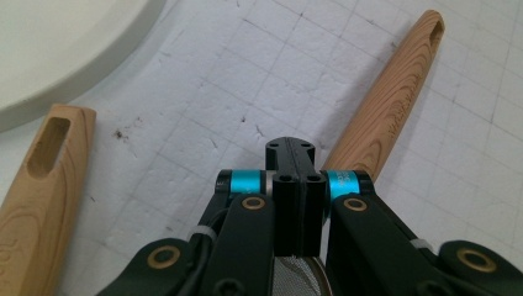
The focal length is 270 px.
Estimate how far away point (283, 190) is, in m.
0.08
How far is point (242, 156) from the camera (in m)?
0.12
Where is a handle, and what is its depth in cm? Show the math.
Pixel: (389, 105)
Edge pixels: (373, 86), (412, 107)
Apparent size = sqrt((412 - 373)^2 + (107 - 86)^2) = 44 px
True size: about 2.0 cm
Distance = focal length * true size / apparent size = 270 * 2.0 / 44 = 12.3 cm
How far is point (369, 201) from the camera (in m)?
0.07
